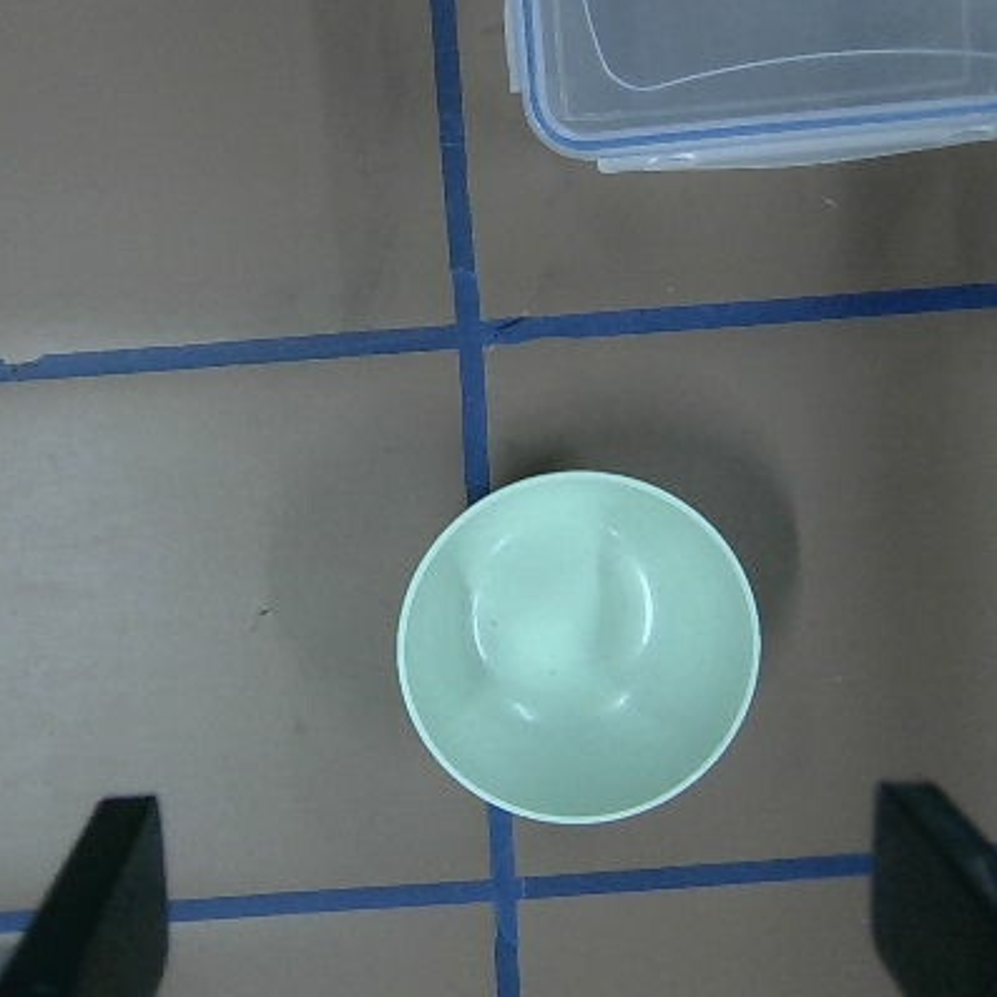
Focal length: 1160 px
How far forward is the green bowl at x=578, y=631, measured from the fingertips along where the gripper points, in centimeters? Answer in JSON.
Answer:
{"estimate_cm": 31.7}
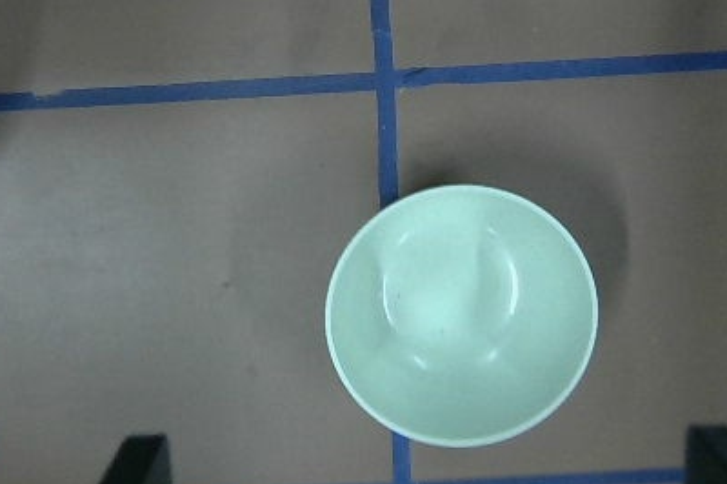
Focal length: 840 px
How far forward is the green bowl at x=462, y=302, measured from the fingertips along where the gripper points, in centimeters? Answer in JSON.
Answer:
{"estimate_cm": 30.3}
